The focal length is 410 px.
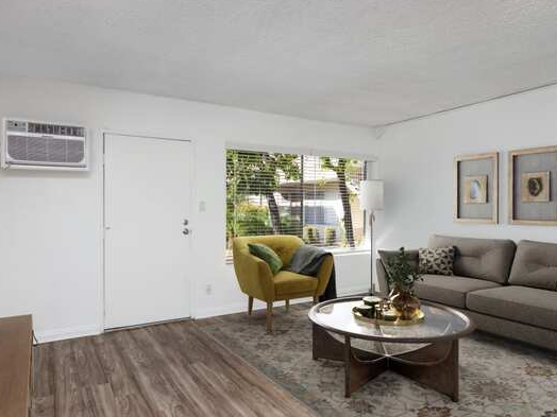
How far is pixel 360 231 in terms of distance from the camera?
588 cm

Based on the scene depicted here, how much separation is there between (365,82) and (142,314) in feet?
10.3

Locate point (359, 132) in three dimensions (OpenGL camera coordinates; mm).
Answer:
(1137, 1072, -5727)

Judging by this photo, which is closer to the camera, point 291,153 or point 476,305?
point 476,305

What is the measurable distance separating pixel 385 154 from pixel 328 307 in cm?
322

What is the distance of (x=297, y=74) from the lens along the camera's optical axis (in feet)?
11.6

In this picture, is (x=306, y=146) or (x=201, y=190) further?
(x=306, y=146)

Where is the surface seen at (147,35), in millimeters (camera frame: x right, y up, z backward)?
(-882, 1162, -2727)

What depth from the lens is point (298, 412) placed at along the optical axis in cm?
236

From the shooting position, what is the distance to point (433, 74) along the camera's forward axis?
3559 mm

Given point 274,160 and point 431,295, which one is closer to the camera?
point 431,295

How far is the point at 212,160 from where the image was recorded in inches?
178

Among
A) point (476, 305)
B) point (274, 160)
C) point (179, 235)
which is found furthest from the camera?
point (274, 160)

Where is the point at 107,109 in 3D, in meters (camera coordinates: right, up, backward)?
(-1.65, 0.95, -3.91)

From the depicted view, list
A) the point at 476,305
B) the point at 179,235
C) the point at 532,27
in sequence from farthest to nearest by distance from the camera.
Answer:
the point at 179,235 > the point at 476,305 > the point at 532,27

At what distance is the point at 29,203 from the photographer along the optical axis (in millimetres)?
3546

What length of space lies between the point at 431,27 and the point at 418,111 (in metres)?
2.39

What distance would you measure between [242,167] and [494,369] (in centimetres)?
320

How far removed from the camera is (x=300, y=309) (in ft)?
15.4

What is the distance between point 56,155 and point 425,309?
10.9 ft

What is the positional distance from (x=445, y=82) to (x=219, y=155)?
2409 millimetres

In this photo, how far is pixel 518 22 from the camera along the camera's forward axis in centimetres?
258

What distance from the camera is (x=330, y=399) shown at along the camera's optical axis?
8.21ft
